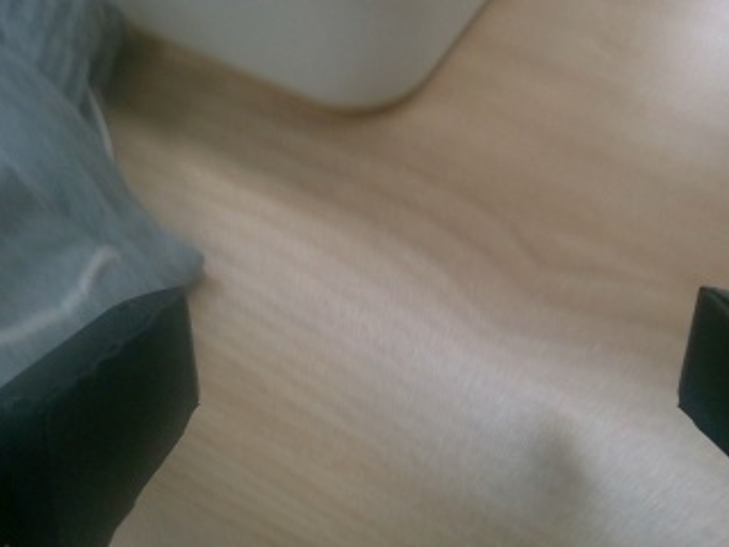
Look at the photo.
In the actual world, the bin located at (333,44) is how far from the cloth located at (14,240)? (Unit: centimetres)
Looks like 14 cm.
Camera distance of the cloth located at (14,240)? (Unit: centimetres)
Maybe 13 cm.
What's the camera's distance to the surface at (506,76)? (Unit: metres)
It's roughly 0.19 m from the lens.
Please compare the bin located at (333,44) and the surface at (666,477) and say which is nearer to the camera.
Pretty sure it's the surface at (666,477).
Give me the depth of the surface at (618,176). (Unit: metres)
0.16 m, roughly.
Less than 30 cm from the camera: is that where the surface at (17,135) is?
Yes.
